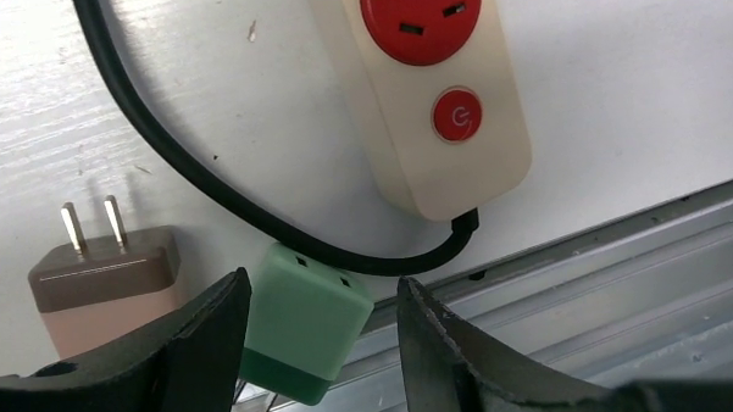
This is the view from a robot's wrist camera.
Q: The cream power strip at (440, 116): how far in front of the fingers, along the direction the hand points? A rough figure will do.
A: 4 centimetres
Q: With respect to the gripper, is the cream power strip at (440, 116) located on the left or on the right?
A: right
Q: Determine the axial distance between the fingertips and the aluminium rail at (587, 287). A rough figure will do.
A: 4 centimetres
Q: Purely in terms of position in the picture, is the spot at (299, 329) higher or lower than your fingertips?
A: lower
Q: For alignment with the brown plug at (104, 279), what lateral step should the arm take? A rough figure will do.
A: 7 centimetres left
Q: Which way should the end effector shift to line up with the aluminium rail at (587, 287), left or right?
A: right
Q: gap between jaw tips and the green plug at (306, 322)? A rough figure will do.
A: 2 centimetres
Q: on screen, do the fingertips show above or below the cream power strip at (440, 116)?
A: below
